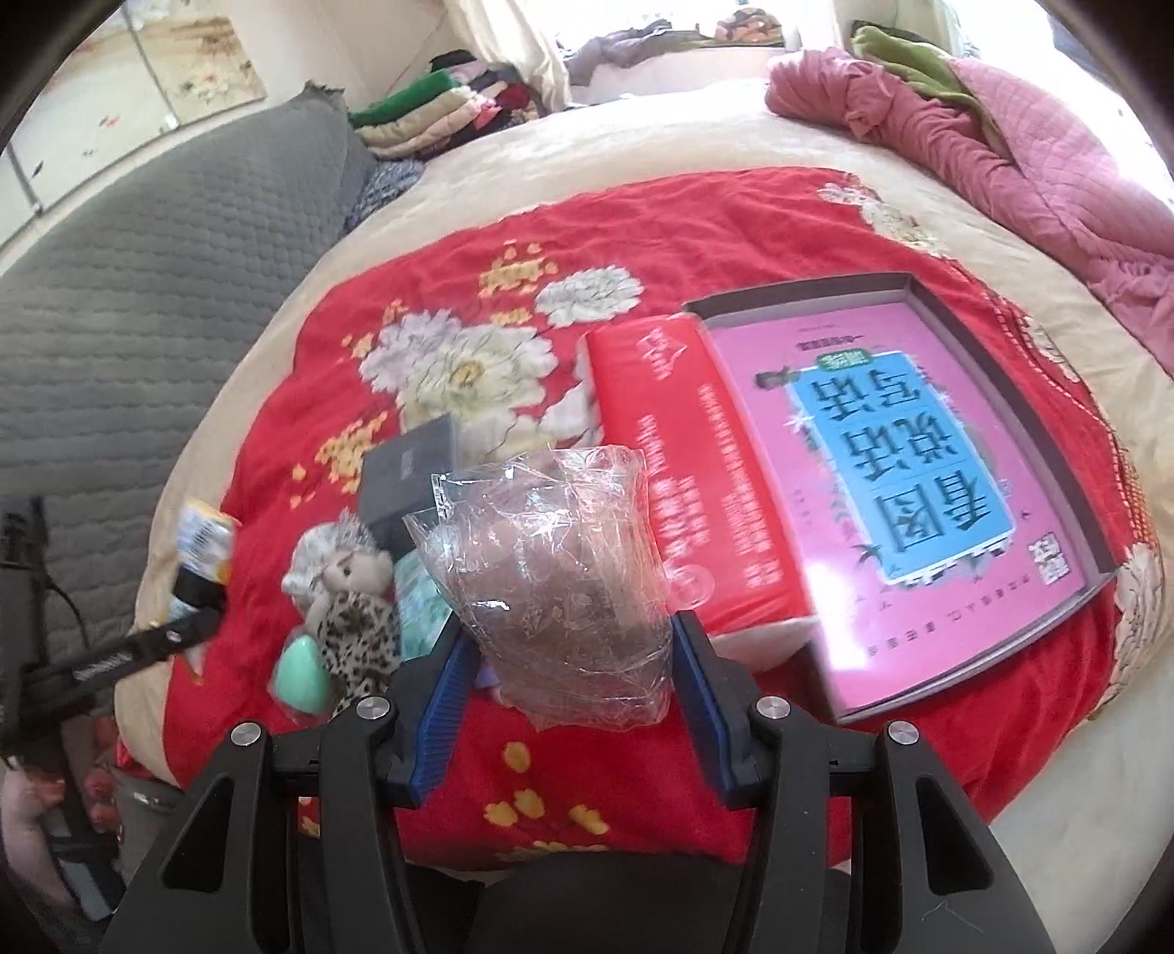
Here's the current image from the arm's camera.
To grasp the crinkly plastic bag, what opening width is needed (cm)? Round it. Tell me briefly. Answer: The crinkly plastic bag measures 5 cm across.
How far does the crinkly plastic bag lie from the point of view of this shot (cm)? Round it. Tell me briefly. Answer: The distance between the lens and the crinkly plastic bag is 10 cm.
